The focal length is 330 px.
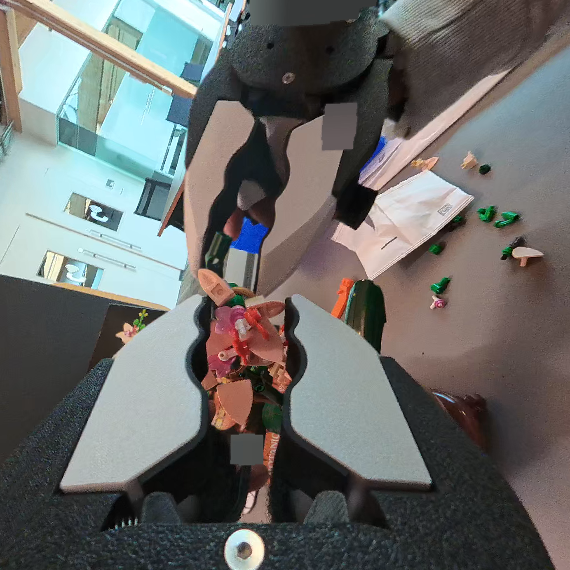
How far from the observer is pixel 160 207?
10.830 ft

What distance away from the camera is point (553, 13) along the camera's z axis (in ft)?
0.715

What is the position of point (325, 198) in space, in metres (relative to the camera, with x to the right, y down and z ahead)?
(0.017, -0.037, 0.155)

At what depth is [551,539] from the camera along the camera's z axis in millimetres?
192

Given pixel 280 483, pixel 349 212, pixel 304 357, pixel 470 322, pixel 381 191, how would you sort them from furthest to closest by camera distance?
pixel 381 191
pixel 470 322
pixel 280 483
pixel 349 212
pixel 304 357

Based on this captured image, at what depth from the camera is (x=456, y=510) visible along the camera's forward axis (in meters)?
0.058

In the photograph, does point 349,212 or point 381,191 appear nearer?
point 349,212

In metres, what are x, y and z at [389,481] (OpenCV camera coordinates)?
(0.019, 0.038, 0.062)

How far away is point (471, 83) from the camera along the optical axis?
0.231 metres

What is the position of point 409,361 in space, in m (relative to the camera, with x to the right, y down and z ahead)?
(0.112, 0.074, 0.317)

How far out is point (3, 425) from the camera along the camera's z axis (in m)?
0.374

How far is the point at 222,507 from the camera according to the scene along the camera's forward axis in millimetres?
138

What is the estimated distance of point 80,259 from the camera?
4.653 m

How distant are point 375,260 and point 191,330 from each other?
11.62 inches

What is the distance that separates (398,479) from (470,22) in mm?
237

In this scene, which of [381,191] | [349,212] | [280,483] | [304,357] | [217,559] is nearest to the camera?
[217,559]

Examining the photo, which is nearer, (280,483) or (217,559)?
(217,559)

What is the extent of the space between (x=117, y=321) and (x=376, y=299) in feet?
1.140

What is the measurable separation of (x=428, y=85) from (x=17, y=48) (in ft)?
19.332

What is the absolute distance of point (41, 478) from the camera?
0.180 ft

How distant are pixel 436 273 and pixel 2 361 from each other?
54.9cm

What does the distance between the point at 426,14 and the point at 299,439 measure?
0.234 m
